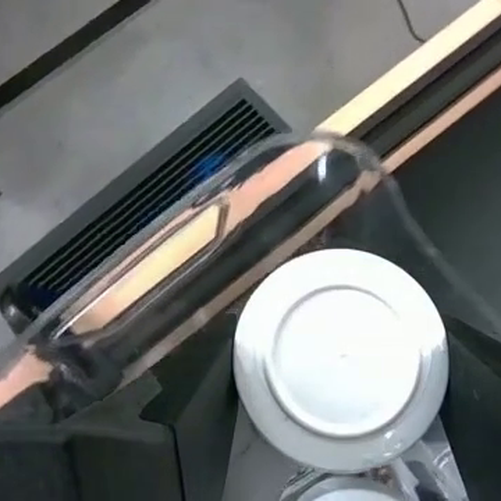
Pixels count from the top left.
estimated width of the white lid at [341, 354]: 4.3 centimeters
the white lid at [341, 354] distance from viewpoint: 8.8 centimeters
